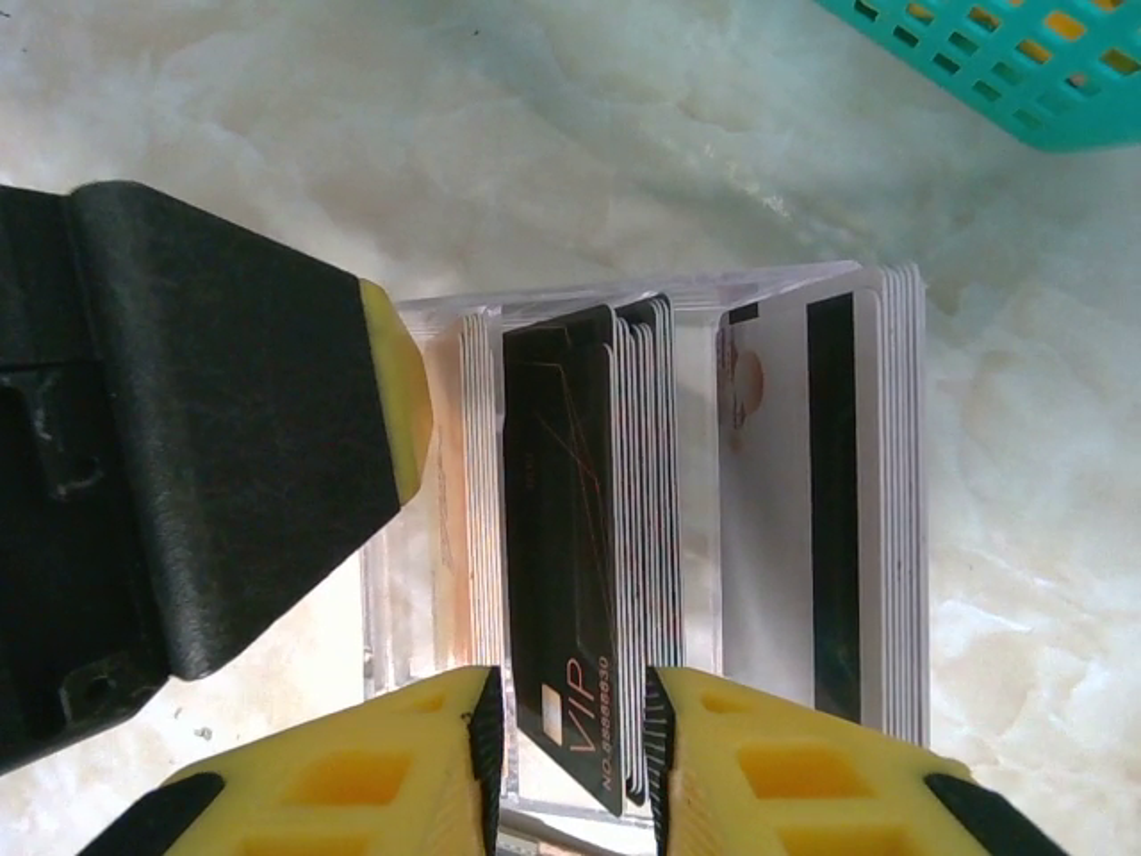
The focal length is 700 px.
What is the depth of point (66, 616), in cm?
7.7
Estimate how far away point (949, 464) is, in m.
0.175
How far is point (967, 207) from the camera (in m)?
0.172
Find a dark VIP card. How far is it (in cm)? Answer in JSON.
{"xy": [557, 361], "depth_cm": 12.4}
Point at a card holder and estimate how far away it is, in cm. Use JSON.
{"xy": [437, 616], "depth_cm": 19.4}
